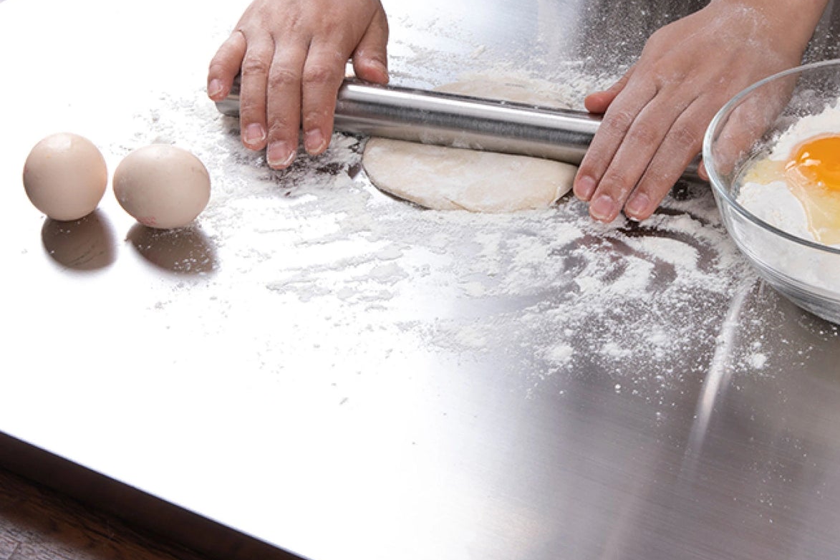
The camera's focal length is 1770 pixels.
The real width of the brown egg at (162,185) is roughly 4.6 cm.
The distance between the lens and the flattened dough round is 104.3 cm.
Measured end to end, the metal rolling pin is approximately 28.2 cm.
